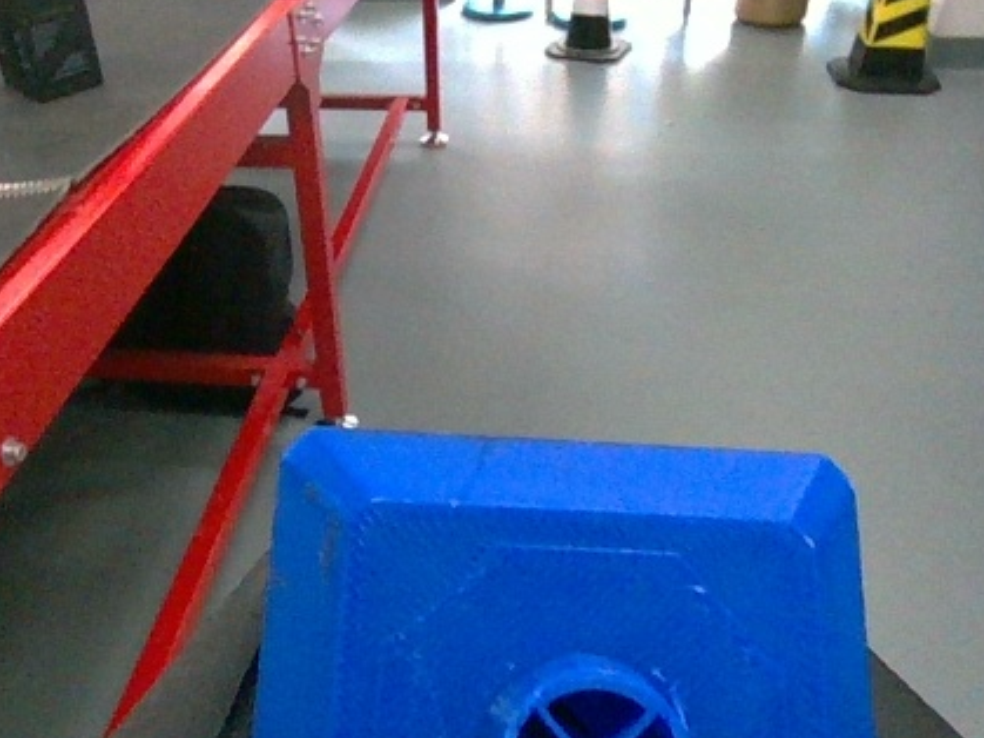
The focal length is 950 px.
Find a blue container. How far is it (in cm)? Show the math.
Location: (571, 663)
Edge pixels: (261, 658), (865, 658)
Size in pixels = 865 − 261 = 604 px
Real size ≈ 4.3 cm
Depth = focal length × real size / size in pixels = 950 × 4.3 / 604 = 6.8 cm
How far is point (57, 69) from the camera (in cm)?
92.7
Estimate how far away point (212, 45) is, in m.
1.093
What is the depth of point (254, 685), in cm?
7.1
